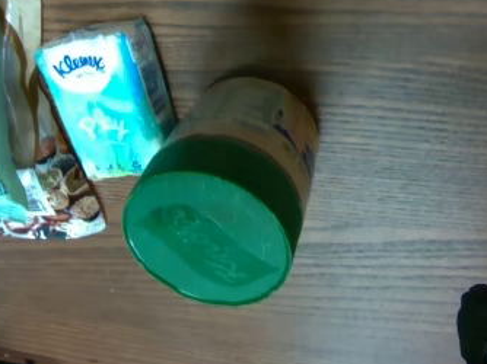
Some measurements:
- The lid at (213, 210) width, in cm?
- Roughly 6.0 centimeters
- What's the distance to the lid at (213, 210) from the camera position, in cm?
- Roughly 16.5 centimeters
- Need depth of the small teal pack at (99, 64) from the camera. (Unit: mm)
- Roughly 217 millimeters
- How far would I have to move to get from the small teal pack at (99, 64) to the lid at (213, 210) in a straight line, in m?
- Roughly 0.095 meters
